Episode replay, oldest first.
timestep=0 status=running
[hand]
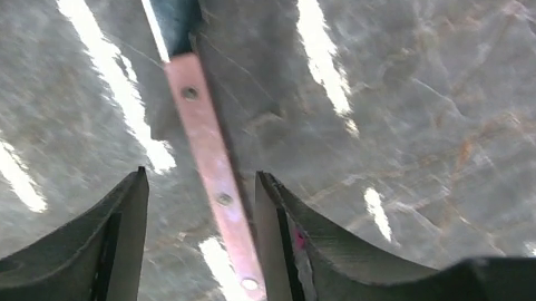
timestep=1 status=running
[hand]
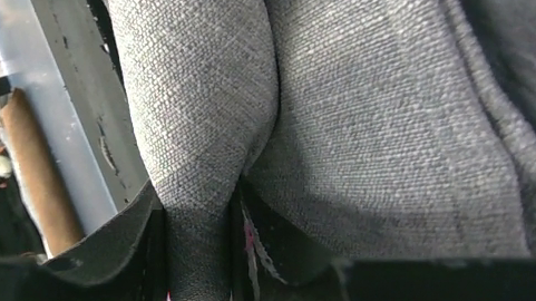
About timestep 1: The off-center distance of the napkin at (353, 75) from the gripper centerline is 0.034 m right.
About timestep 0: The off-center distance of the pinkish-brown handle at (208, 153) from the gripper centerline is 0.003 m right.
